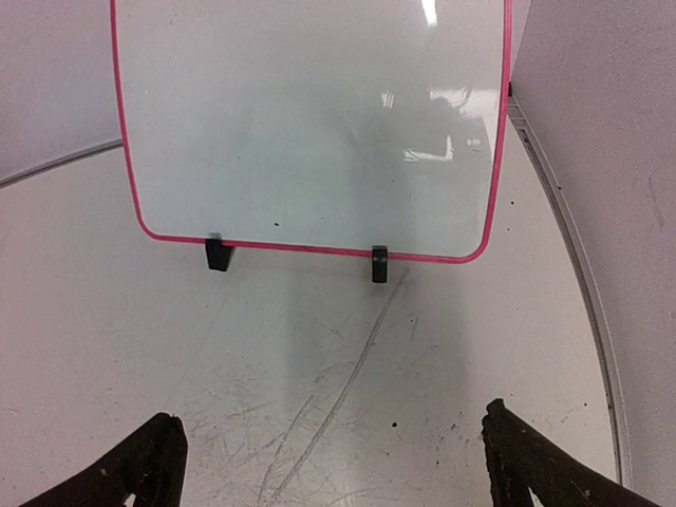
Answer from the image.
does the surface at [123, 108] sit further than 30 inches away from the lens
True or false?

false

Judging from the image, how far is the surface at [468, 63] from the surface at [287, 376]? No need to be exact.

The distance is about 12 inches.

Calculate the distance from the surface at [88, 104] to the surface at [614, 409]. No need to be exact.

Around 31 inches, point to point.

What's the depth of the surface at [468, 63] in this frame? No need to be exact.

Close to 9 inches.

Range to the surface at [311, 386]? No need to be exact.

About 12 inches from the camera.

